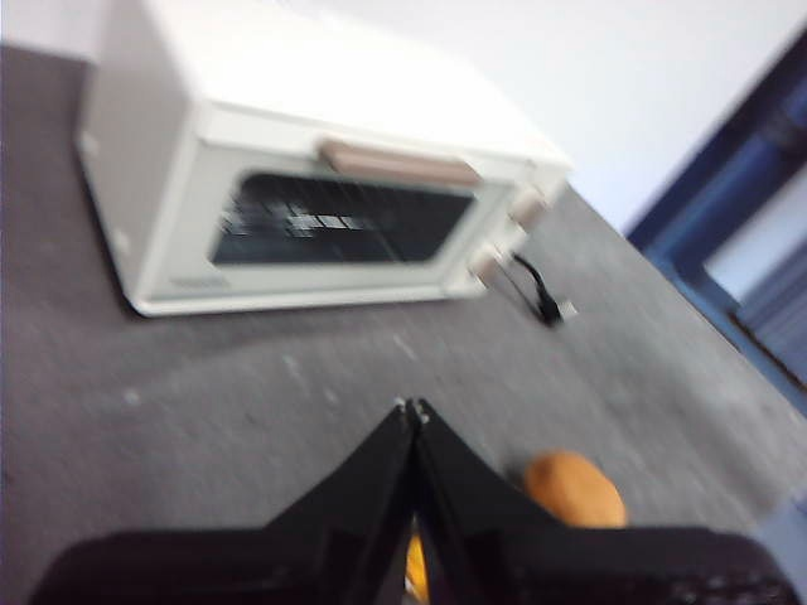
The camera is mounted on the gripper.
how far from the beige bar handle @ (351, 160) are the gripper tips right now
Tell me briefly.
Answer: The beige bar handle @ (351, 160) is located 272 mm from the end effector's fingertips.
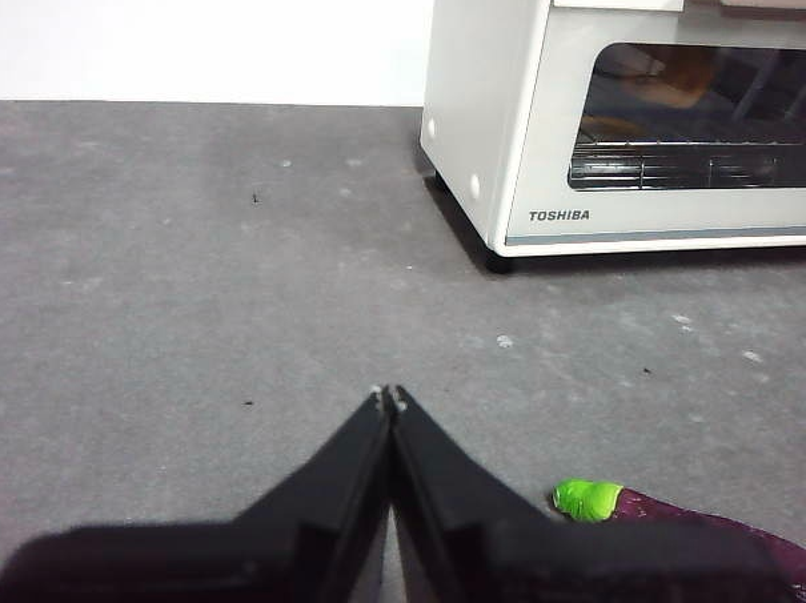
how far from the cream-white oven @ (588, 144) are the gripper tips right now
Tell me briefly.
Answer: The cream-white oven @ (588, 144) is located 293 mm from the end effector's fingertips.
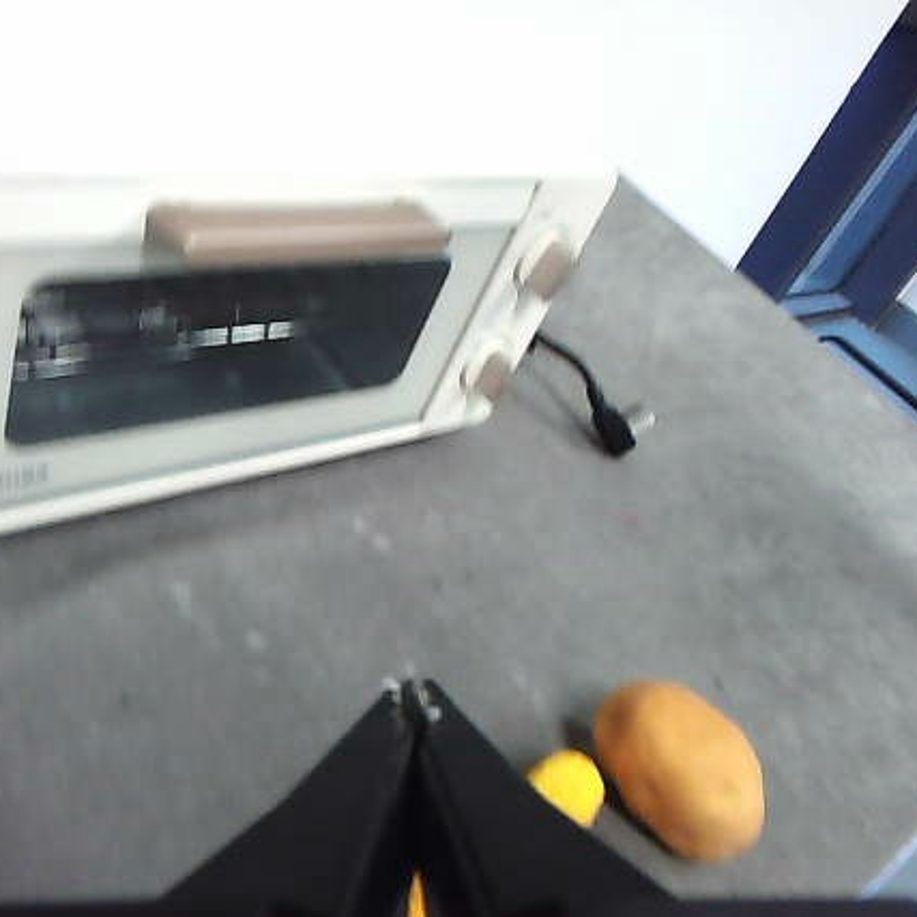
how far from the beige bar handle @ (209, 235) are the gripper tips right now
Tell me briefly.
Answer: The beige bar handle @ (209, 235) is located 283 mm from the end effector's fingertips.
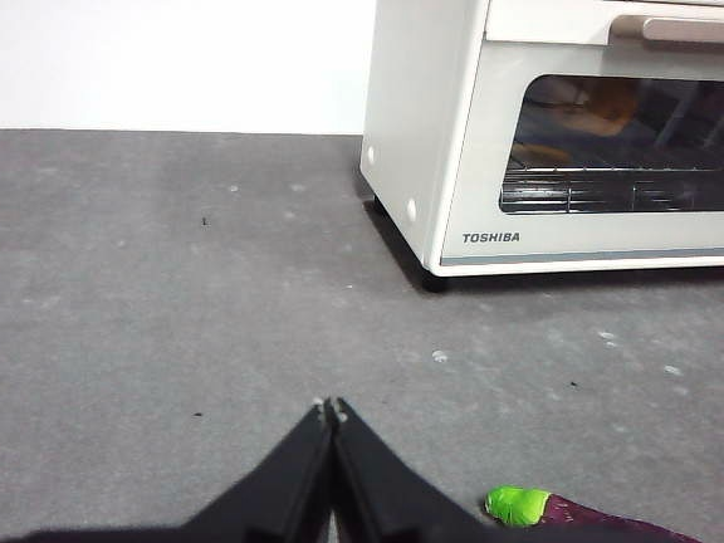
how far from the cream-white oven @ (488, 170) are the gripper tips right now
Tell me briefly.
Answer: The cream-white oven @ (488, 170) is located 281 mm from the end effector's fingertips.
